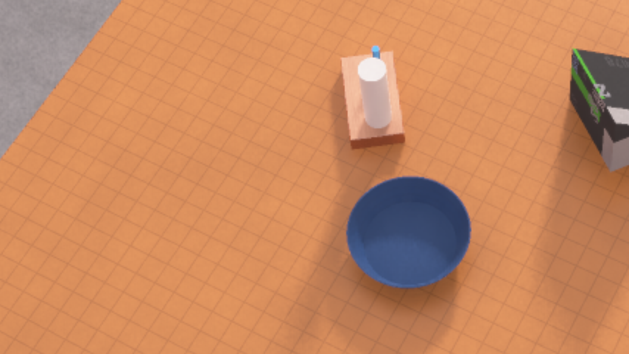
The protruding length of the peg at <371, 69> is 5.5 centimetres.
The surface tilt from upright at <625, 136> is 0 deg.
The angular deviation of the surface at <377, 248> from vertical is 90 deg.
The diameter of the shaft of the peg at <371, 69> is 1.8 centimetres.
